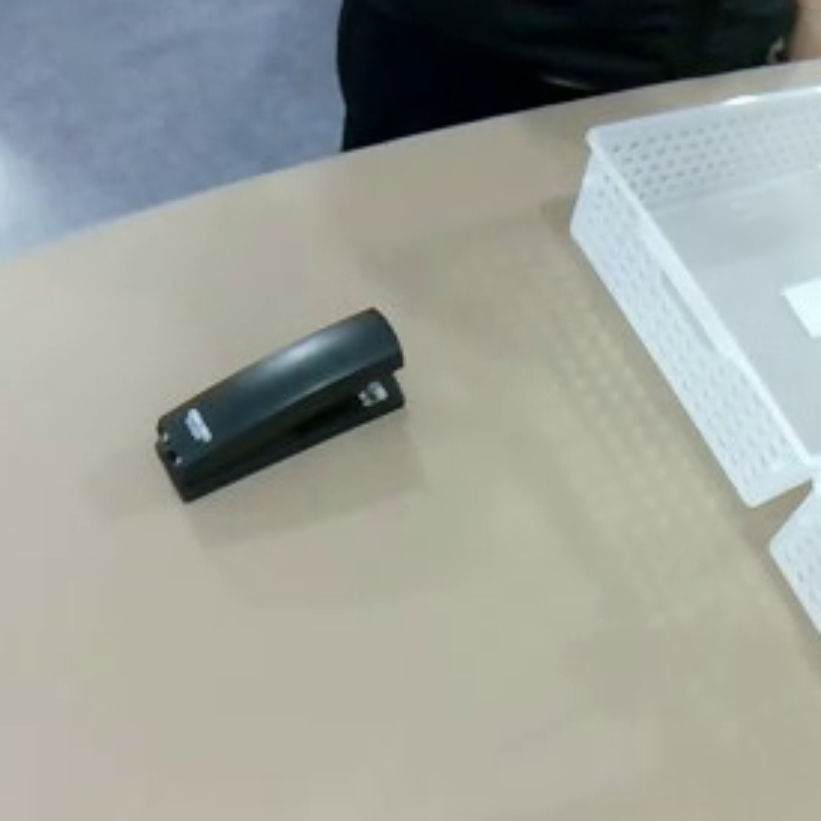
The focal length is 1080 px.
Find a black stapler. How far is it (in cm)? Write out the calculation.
Pixel: (329, 383)
Endpoints: (162, 457), (402, 350)
Size in pixels = √((402 − 162)² + (457 − 350)²) = 263 px
Physical size ≈ 11.7 cm
Distance = focal length × physical size ÷ size in pixels = 1080 × 11.7 ÷ 263 = 48.0 cm
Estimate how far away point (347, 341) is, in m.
0.471
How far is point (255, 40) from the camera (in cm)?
177.9
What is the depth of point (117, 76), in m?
1.665
